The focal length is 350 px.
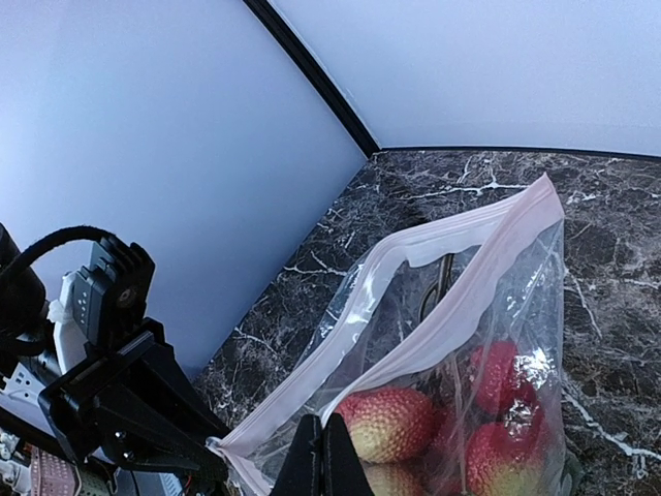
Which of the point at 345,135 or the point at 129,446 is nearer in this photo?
the point at 129,446

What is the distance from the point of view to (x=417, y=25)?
1.593ft

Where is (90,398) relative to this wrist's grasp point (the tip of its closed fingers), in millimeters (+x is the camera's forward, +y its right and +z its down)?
(56, -123, 27)

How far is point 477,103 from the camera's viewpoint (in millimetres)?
540

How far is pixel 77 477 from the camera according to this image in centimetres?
52.6

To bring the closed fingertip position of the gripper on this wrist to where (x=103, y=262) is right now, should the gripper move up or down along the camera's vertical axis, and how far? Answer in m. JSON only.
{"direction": "up", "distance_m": 0.046}

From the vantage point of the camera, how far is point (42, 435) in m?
0.52

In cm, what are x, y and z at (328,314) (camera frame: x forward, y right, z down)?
(55.5, 1.3, 10.4)

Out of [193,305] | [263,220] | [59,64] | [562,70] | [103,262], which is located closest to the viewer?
[103,262]

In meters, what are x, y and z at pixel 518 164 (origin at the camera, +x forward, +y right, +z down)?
(0.498, 0.318, -0.135)

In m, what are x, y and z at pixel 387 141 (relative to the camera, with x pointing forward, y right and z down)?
(0.808, 0.159, -0.256)

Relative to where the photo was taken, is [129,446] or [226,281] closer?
[129,446]

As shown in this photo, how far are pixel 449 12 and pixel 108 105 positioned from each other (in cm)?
59.4

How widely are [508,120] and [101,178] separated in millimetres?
720

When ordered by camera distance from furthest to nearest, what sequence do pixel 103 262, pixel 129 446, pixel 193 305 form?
pixel 193 305, pixel 129 446, pixel 103 262

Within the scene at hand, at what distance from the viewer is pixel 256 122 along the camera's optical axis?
696 mm

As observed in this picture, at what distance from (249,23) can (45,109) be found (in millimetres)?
448

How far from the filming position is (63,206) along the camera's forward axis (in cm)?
51.1

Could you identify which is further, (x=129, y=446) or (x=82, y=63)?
(x=82, y=63)

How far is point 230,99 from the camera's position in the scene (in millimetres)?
656

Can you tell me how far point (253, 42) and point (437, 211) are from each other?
1.685ft

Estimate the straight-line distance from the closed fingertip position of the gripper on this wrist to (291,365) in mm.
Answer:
460

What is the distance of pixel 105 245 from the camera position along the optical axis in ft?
0.46

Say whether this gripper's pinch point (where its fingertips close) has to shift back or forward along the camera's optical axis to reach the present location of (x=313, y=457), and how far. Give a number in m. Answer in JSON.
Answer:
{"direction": "back", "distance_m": 0.023}

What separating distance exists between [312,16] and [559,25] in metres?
0.47

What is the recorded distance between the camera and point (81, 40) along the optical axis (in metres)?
0.47

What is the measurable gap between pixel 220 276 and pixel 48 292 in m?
0.35
